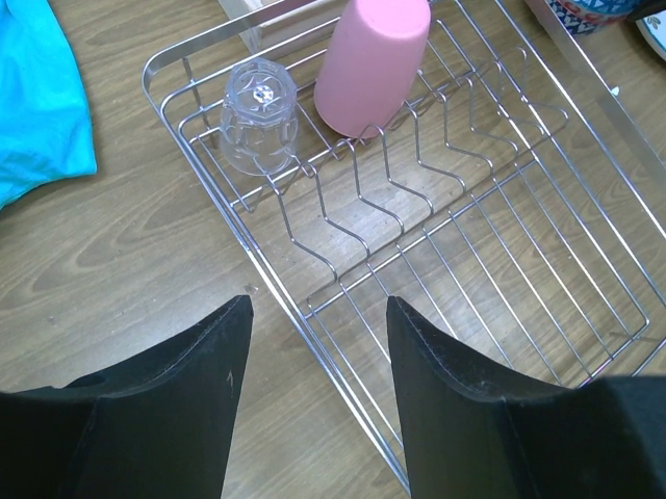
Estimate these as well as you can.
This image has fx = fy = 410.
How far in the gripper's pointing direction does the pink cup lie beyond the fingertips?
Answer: approx. 19.4 cm
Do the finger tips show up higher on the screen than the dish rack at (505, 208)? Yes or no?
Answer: no
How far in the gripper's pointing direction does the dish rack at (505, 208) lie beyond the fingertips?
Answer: approx. 21.7 cm
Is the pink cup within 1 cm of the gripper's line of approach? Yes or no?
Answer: no
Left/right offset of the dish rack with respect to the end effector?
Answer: 17.8 cm to the right
